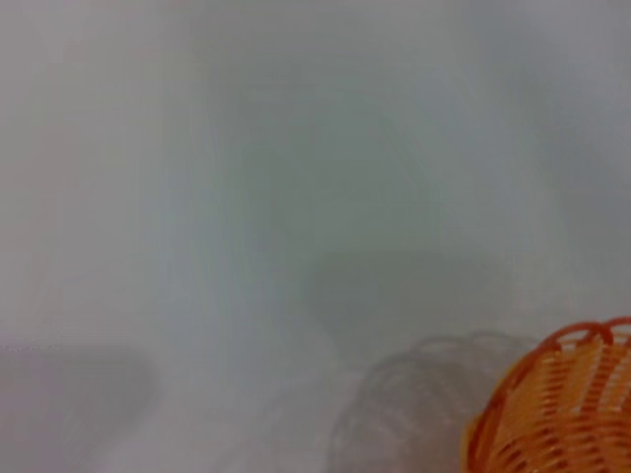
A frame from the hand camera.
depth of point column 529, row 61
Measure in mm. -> 430 mm from the camera.
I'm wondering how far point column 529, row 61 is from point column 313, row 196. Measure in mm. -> Just about 233 mm.
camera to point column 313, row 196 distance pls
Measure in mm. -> Roughly 291 mm from the viewpoint.
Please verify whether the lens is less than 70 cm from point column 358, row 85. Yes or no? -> yes
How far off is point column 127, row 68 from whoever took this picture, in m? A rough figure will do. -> It's 0.28 m away.
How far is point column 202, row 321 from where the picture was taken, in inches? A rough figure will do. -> Somewhere near 9 in.
